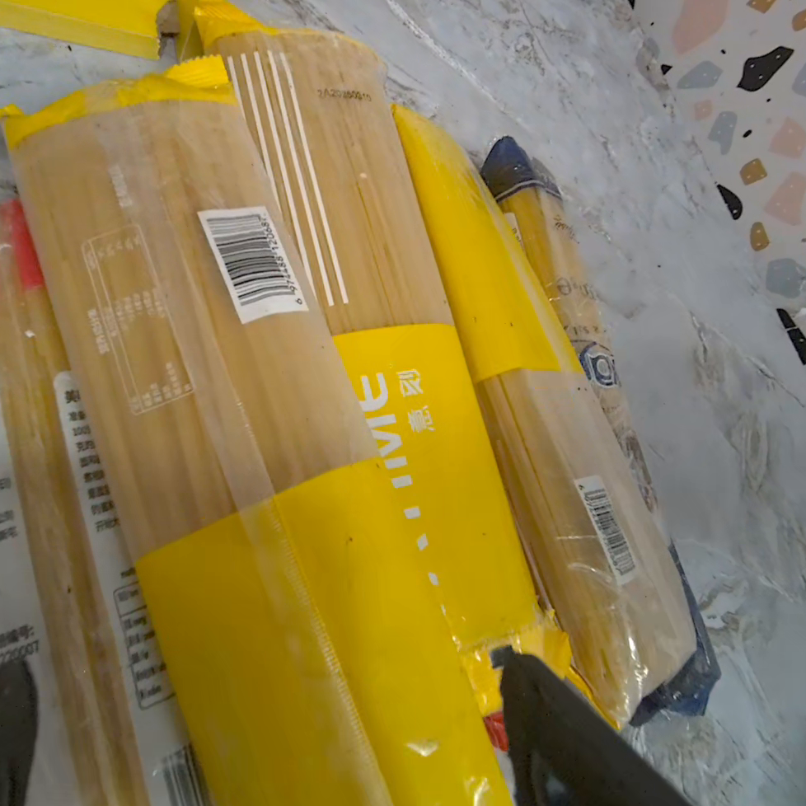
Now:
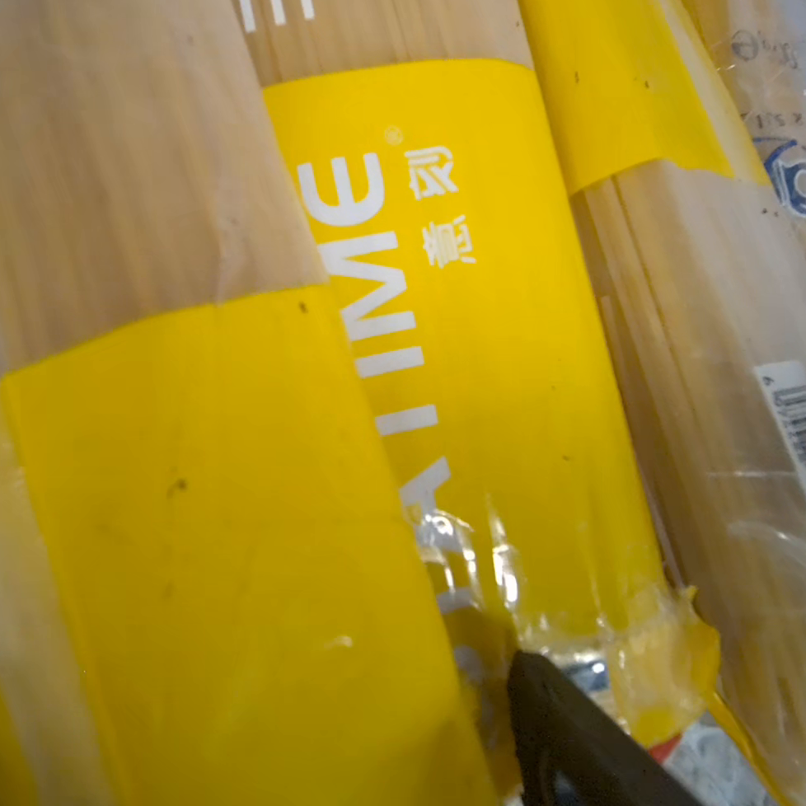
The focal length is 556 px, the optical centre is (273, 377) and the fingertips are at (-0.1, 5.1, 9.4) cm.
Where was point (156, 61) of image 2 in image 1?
[312, 358]
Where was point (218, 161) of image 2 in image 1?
[340, 400]
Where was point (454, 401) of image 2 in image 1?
[427, 504]
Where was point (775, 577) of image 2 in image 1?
[592, 593]
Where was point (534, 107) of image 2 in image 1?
[454, 342]
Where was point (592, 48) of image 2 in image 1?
[482, 303]
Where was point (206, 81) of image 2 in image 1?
[324, 359]
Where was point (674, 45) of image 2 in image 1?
[526, 296]
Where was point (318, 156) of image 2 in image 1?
[354, 375]
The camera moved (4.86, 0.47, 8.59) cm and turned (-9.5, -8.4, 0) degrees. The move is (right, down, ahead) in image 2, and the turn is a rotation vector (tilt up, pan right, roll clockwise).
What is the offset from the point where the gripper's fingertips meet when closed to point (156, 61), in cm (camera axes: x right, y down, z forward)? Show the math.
Same point in image 1: (312, 358)
Lens distortion: small
Corrected for the turn = (312, 358) rotated by (9.5, 8.4, 0) degrees = (397, 263)
Parallax in x = 397 - 156 = 241 px
Pixels from centre = 397 - 273 = 124 px
Depth = (focal length * move right - pixels from centre * move ahead) / parallax = (556 * 4.86 - 124 * 8.59) / 241 = (2702.16 - 1065.16) / 241 = 1637 / 241 = 6.8 cm
Right of the camera: about -1.4 cm
Down from the camera: about -3.6 cm
From the fingertips = (right, down, depth) - fingertips = (-1.4, -3.6, 6.8) - (-0.1, 5.1, 9.4) = (-1.3, -8.7, -2.6) cm
Between the fingers? no
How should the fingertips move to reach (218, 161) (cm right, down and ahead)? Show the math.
Same point in image 1: (340, 400)
Lens distortion: small
Corrected for the turn = (340, 400) rotated by (9.5, 8.4, 0) degrees = (426, 307)
Parallax in x = 426 - 218 = 208 px
Pixels from centre = 426 - 273 = 153 px
Depth = (focal length * move right - pixels from centre * move ahead) / parallax = (556 * 4.86 - 153 * 8.59) / 208 = (2702.16 - 1314.27) / 208 = 1387.89 / 208 = 6.7 cm
Right of the camera: about -0.7 cm
Down from the camera: about -2.4 cm
From the fingertips = (right, down, depth) - fingertips = (-0.7, -2.4, 6.7) - (-0.1, 5.1, 9.4) = (-0.6, -7.5, -2.7) cm
Between the fingers? no
